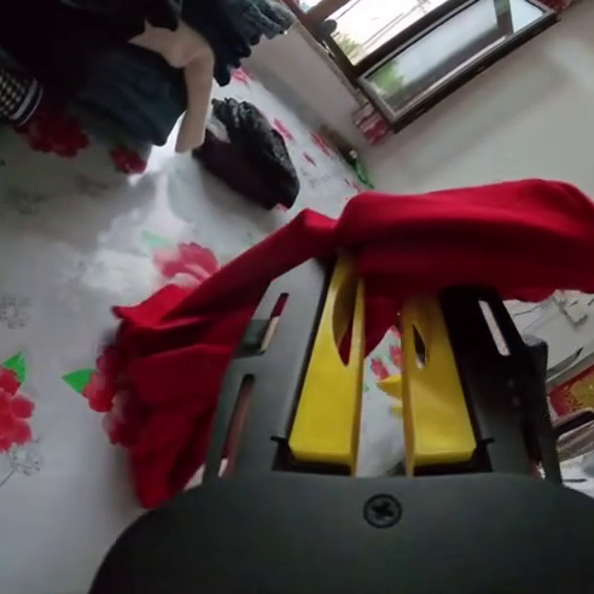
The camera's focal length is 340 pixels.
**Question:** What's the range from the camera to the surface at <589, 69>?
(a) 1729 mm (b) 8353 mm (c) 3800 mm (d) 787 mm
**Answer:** a

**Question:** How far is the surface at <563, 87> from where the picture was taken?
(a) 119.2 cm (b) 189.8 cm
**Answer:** b

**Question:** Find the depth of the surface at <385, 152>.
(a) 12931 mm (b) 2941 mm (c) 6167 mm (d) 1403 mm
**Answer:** b

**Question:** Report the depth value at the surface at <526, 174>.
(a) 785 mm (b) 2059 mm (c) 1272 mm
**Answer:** b

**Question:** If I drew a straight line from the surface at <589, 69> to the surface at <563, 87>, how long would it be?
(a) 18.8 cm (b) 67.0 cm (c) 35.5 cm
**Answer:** c

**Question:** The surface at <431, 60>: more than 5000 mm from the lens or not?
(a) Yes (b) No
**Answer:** b

